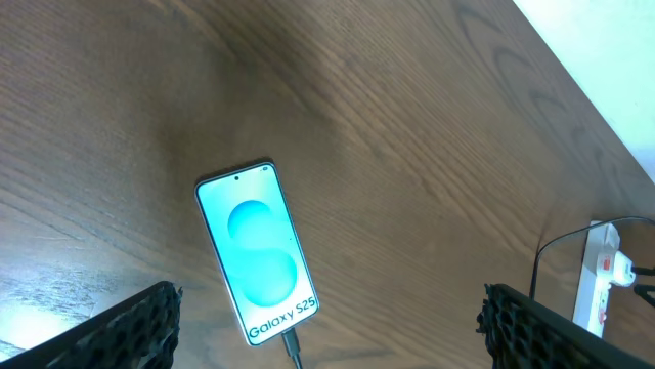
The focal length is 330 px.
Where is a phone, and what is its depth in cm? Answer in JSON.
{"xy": [239, 196], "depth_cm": 27.7}
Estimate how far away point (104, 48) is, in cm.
23.9
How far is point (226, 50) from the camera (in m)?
0.284
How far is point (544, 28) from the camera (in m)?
0.532
